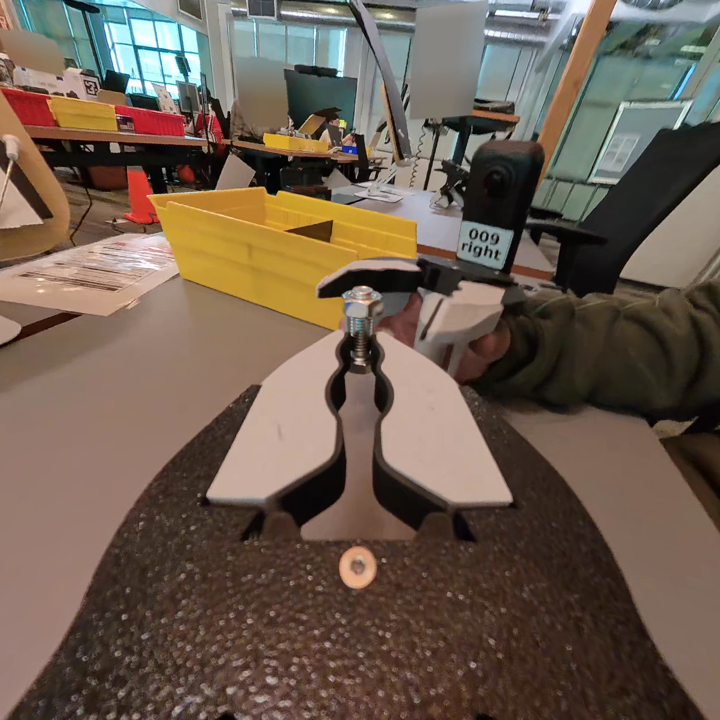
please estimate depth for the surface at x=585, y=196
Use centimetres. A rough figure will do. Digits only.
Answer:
463
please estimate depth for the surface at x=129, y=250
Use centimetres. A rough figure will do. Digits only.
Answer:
48
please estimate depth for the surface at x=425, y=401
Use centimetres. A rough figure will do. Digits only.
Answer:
9
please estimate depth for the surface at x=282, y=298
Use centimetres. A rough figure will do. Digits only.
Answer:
36
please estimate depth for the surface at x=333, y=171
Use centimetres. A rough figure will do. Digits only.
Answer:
389
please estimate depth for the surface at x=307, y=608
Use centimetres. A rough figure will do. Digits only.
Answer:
4
